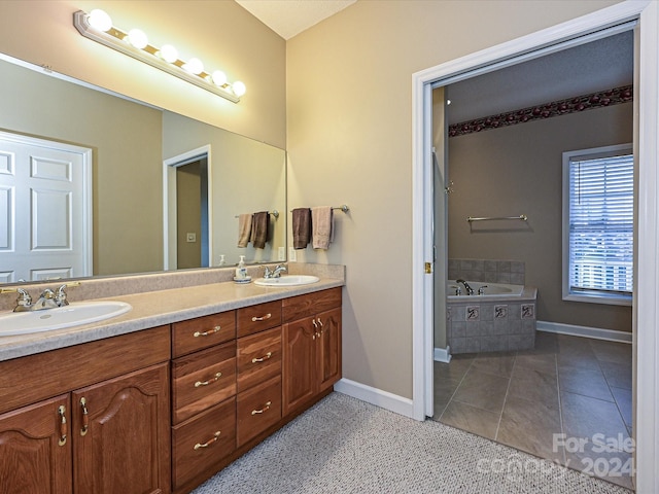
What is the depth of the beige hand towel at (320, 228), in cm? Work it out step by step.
Endpoints: (322, 206), (322, 249)
Physical size ≈ 30.7 cm
Size in pixels = 249 - 206 = 43 px
Focal length ≈ 310 px
Distance from the camera = focal length × physical size / size in pixels = 310 × 30.7 / 43 = 221.3 cm
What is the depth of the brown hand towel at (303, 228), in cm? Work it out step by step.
Endpoints: (301, 207), (302, 249)
Physical size ≈ 30.5 cm
Size in pixels = √((302 - 301)² + (249 - 207)²) = 42 px
Distance from the camera = focal length × physical size / size in pixels = 310 × 30.5 / 42 = 225.1 cm
